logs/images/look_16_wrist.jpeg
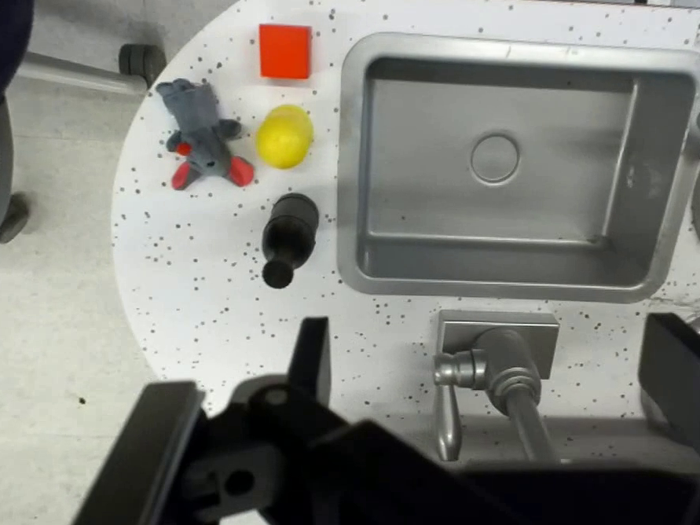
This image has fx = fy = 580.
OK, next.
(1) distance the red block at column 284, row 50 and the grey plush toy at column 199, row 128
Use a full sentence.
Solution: The distance of the red block at column 284, row 50 from the grey plush toy at column 199, row 128 is about 7.2 centimetres.
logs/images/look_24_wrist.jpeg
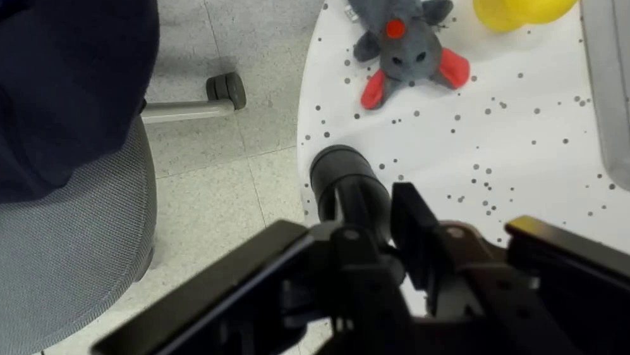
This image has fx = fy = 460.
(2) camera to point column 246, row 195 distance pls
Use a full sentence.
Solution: From where the picture was taken, point column 246, row 195 is about 82.5 centimetres away.
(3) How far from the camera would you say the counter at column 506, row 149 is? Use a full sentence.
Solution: By my estimate, the counter at column 506, row 149 is 24.7 centimetres from the camera.
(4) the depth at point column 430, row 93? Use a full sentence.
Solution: The depth of point column 430, row 93 is 24.2 centimetres.
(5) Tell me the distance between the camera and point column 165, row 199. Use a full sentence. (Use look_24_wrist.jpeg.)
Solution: The distance between the camera and point column 165, row 199 comes out to 82.9 centimetres.
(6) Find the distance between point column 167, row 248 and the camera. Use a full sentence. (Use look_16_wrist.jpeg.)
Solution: Point column 167, row 248 is at a depth of 42.0 centimetres.
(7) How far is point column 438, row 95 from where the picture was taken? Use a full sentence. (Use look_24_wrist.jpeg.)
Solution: The distance between the camera and point column 438, row 95 comes out to 24.2 centimetres.
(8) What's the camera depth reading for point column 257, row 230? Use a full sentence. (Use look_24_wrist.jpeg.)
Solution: By my estimate, point column 257, row 230 is 83.9 centimetres from the camera.
